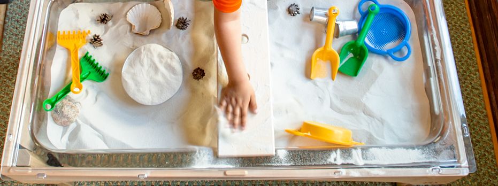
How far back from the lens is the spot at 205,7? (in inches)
59.7 in
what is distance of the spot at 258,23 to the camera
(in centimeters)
141.0 cm
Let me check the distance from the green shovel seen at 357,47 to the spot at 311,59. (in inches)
4.9 in
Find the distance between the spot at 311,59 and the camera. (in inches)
58.3 in
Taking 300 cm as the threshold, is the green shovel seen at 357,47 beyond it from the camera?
no
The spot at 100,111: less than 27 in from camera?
no
